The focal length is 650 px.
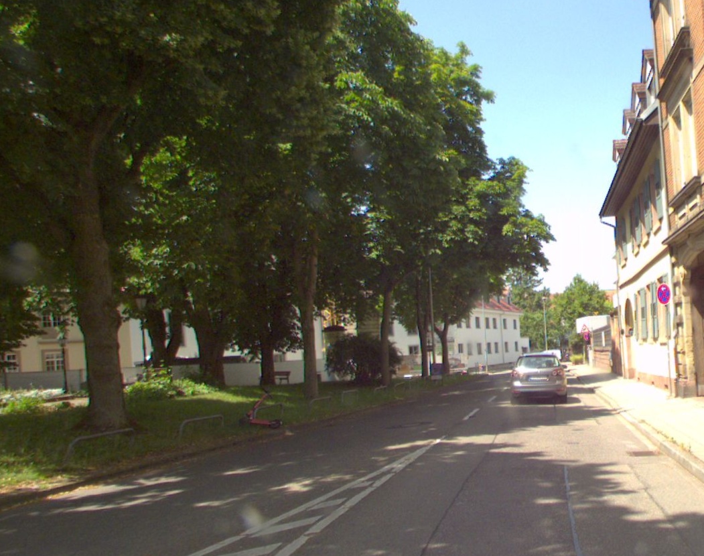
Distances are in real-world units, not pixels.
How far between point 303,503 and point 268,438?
8.96 m

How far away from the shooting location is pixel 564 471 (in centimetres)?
784

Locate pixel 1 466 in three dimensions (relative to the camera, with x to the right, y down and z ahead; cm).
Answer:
(-508, 294, 1181)

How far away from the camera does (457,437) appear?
1219 cm

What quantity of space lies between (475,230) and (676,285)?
1422cm

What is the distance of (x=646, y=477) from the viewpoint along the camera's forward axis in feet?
23.2

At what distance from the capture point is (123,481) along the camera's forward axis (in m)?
11.4

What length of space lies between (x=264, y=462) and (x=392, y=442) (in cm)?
229

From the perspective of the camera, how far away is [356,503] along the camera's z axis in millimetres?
6976

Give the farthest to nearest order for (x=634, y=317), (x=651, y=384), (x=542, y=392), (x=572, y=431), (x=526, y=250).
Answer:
(x=526, y=250) > (x=634, y=317) > (x=651, y=384) > (x=542, y=392) > (x=572, y=431)

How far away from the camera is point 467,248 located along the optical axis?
2931cm

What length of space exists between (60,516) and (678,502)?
7.09 meters

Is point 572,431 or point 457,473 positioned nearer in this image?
point 457,473

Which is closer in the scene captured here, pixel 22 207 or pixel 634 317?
pixel 22 207

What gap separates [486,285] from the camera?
47.5 m

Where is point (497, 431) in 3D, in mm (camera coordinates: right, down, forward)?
(2932, 3045, 12735)

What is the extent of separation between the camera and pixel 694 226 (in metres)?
13.5

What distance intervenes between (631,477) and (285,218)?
51.4 feet

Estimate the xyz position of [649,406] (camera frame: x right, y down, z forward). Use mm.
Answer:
(7504, 3191, 15082)

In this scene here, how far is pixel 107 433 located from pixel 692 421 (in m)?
10.7

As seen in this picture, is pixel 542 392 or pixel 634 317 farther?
pixel 634 317

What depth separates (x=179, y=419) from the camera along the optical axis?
60.0ft

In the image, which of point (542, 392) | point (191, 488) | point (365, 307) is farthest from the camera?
point (365, 307)
